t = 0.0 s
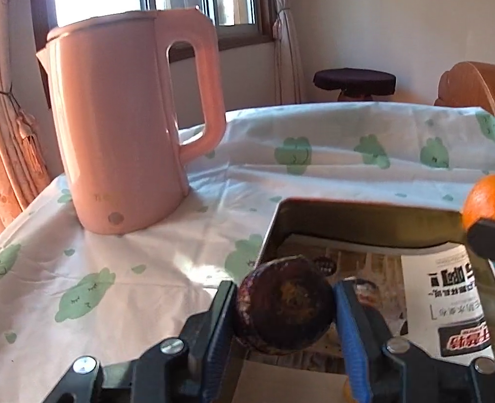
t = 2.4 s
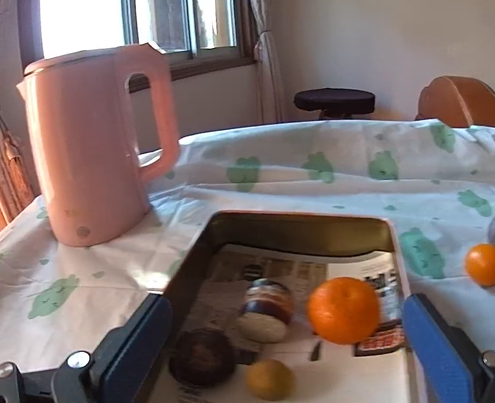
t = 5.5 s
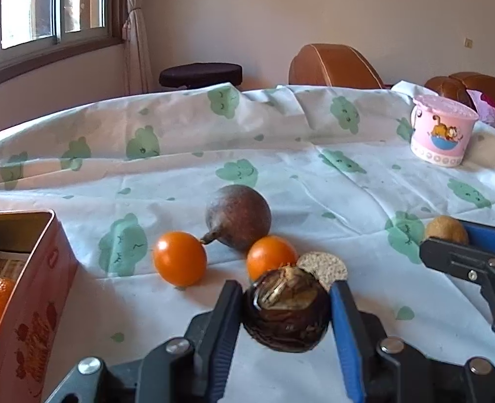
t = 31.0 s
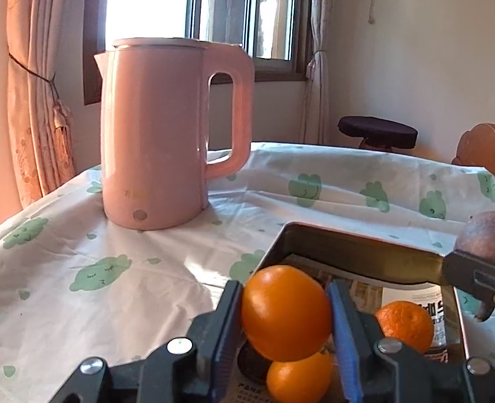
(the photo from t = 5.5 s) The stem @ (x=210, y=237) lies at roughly 19.6 cm from the camera.
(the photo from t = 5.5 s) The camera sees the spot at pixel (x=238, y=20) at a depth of 209.1 cm.
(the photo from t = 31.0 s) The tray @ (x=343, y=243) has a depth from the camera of 25.1 cm.
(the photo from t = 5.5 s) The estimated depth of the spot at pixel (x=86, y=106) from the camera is 36.2 cm.
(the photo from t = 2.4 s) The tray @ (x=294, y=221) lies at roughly 24.0 cm from the camera.
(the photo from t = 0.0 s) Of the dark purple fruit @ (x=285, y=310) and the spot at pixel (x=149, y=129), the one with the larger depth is the spot at pixel (x=149, y=129).
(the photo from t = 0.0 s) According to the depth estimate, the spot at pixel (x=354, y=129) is 36.1 cm from the camera.
